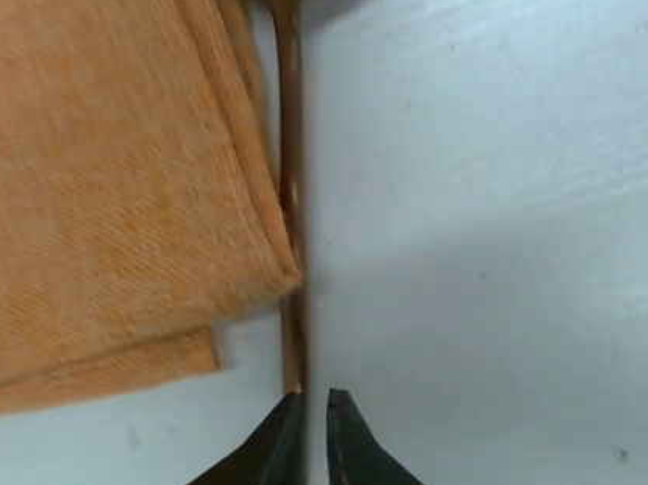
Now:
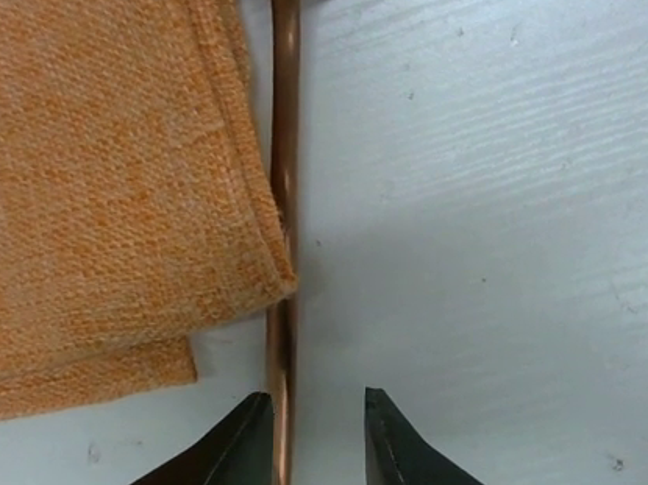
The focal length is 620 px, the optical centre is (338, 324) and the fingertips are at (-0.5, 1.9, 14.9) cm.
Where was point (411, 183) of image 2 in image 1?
[411, 186]
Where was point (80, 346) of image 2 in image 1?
[115, 338]
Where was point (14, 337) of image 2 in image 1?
[60, 330]
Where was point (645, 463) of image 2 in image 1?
out of view
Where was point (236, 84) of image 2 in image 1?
[243, 103]
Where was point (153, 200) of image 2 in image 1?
[173, 206]
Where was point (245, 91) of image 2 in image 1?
[252, 108]
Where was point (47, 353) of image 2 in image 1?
[87, 344]
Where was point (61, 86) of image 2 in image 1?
[98, 110]
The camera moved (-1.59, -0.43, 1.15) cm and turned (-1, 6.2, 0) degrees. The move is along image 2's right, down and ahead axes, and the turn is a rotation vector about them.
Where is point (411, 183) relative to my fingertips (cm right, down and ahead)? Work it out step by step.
Match in image 1: (411, 186)
Lens distortion: small
Corrected for the turn = (411, 186) rotated by (1, -6.2, 0) degrees = (344, 176)
Disparity in x = 344 - 411 = -67 px
Pixels from centre = 344 - 338 = 6 px
Depth = (focal length * move right - pixels from centre * move ahead) / disparity = (620 * (-1.59) - 6 * 1.15) / (-67) = (-985.8 - 6.9) / (-67) = -992.7 / (-67) = 14.8 cm
Right of the camera = (x - centre x) * depth / focal length = (411 - 338) * 14.8 / 620 = 1.7 cm
Down from the camera = (y - centre y) * depth / focal length = (183 - 324) * 14.8 / 620 = -3.4 cm
From the fingertips = (right, down, depth) - fingertips = (1.7, -3.4, 14.8) - (-0.5, 1.9, 14.9) = (2.2, -5.3, -0.1) cm
If I closed now, would that point be between the fingertips? no
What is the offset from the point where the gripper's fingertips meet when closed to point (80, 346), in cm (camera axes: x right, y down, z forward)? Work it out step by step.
Match in image 1: (115, 338)
Lens distortion: small
Corrected for the turn = (115, 338) rotated by (1, -6.2, 0) degrees = (36, 328)
Disparity in x = 36 - 80 = -44 px
Pixels from centre = 36 - 338 = -302 px
Depth = (focal length * move right - pixels from centre * move ahead) / disparity = (620 * (-1.59) - (-302) * 1.15) / (-44) = (-985.8 - (-347.3)) / (-44) = -638.5 / (-44) = 14.5 cm
Right of the camera = (x - centre x) * depth / focal length = (80 - 338) * 14.5 / 620 = -6.0 cm
Down from the camera = (y - centre y) * depth / focal length = (346 - 324) * 14.5 / 620 = 0.5 cm
From the fingertips = (right, down, depth) - fingertips = (-6.0, 0.5, 14.5) - (-0.5, 1.9, 14.9) = (-5.5, -1.4, -0.4) cm
If I closed now, would that point be between the fingertips? no
